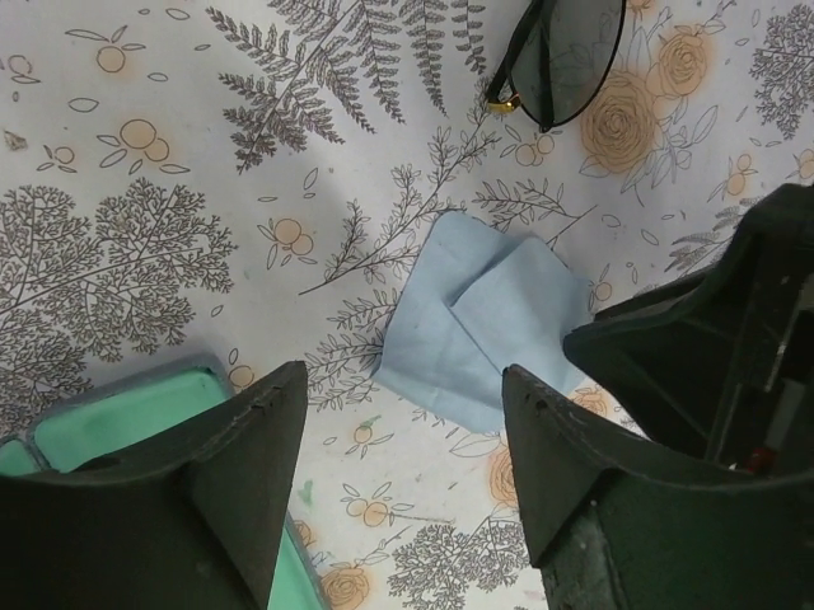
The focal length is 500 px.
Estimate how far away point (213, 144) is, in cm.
17.8
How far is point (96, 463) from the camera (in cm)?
7.4
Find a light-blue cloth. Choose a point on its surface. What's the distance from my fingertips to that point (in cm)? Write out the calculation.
Where the fingertips would meet: at (402, 374), depth ~ 14.9 cm
Light-blue cloth: at (490, 301), depth ~ 22.3 cm
Ahead = object depth - fingertip depth = 22.3 - 14.9 = 7.4 cm
Right of the fingertips ~ 3.8 cm
Down from the fingertips ~ -2.3 cm
Straight-line distance = sqrt(ahead**2 + right**2 + down**2) = sqrt(7.4**2 + 3.8**2 + (-2.3)**2) = 8.6 cm
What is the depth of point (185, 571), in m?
0.069
